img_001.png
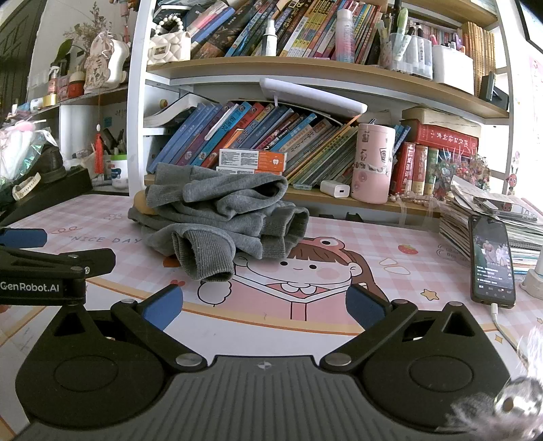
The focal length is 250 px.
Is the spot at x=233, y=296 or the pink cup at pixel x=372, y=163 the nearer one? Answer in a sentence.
Comparing how far the spot at x=233, y=296 and the pink cup at pixel x=372, y=163 are from the camera, the nearer is the spot at x=233, y=296.

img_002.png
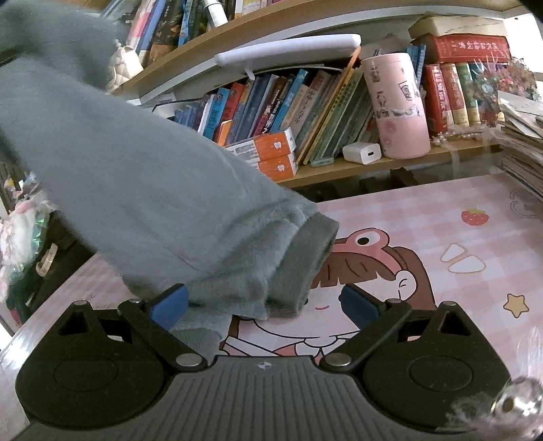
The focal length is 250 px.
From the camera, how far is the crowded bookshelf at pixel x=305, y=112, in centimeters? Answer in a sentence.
In this image, the depth of the crowded bookshelf at pixel x=305, y=112 is roughly 41.9 centimetres.

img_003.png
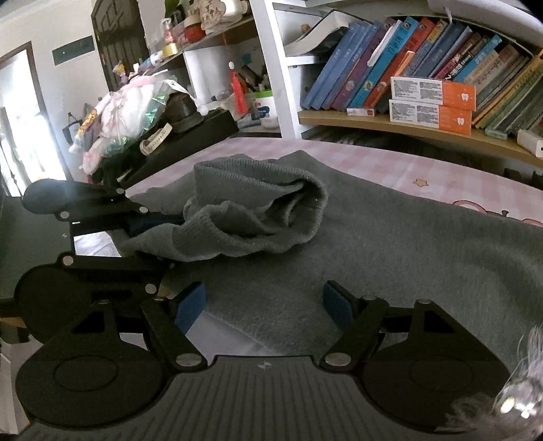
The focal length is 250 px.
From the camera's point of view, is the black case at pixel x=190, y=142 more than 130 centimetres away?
No.

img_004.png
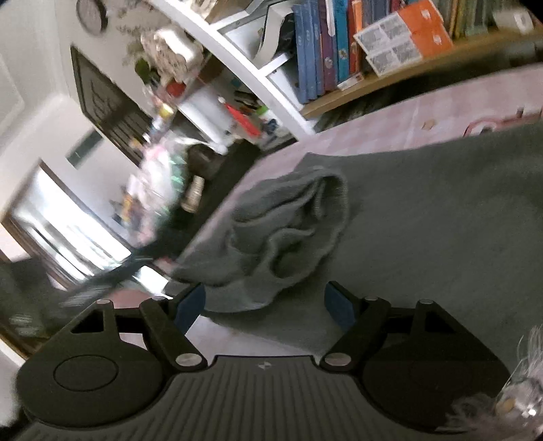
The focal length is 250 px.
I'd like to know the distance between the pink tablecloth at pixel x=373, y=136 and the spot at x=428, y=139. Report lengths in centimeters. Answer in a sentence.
The segment joining the pink tablecloth at pixel x=373, y=136 and the spot at x=428, y=139 has a length of 9.8 centimetres.

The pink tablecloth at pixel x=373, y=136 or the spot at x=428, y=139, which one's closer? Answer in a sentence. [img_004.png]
Of the spot at x=428, y=139 and the pink tablecloth at pixel x=373, y=136, the shallower in depth is the spot at x=428, y=139.

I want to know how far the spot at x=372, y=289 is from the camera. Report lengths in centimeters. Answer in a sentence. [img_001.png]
Relative to the camera, the spot at x=372, y=289 sits at a depth of 26.6 centimetres.

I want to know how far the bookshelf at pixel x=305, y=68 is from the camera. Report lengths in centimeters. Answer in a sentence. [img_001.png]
The estimated depth of the bookshelf at pixel x=305, y=68 from the camera is 46.4 centimetres.

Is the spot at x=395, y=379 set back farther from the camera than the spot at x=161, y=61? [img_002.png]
No.

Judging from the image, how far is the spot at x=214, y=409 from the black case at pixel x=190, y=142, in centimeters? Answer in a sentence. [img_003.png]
distance from the spot at x=214, y=409 to the black case at pixel x=190, y=142 is roughly 61.2 centimetres

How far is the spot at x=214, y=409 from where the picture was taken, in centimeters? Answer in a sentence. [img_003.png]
The depth of the spot at x=214, y=409 is 4.0 centimetres.

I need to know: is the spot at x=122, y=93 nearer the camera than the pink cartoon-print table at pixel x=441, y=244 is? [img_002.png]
No.

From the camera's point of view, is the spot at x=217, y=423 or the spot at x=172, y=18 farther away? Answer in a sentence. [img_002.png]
Given the spot at x=172, y=18 and the spot at x=217, y=423, the farther one from the lens is the spot at x=172, y=18.

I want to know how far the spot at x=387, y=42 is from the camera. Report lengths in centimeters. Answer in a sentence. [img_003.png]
The spot at x=387, y=42 lies at roughly 31.9 centimetres from the camera.

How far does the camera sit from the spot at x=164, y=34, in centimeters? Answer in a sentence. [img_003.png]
The image puts the spot at x=164, y=34 at a depth of 67.6 centimetres.

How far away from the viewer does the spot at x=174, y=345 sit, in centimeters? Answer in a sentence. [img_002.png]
Measured from the camera, the spot at x=174, y=345 is 6.1 centimetres away.

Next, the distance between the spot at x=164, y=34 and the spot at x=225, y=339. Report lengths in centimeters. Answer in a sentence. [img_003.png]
The distance separating the spot at x=164, y=34 and the spot at x=225, y=339 is roughly 99.2 centimetres.

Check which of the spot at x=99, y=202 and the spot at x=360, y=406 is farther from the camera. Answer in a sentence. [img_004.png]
For the spot at x=99, y=202 versus the spot at x=360, y=406, the deeper object is the spot at x=99, y=202.

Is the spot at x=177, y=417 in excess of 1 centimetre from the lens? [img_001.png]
Yes.

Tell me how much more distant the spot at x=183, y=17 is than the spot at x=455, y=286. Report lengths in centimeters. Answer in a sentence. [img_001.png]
The distance from the camera to the spot at x=183, y=17 exceeds that to the spot at x=455, y=286 by 18.7 centimetres.

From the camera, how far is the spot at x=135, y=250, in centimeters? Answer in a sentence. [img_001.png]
Relative to the camera, the spot at x=135, y=250 sits at a depth of 32.2 centimetres.

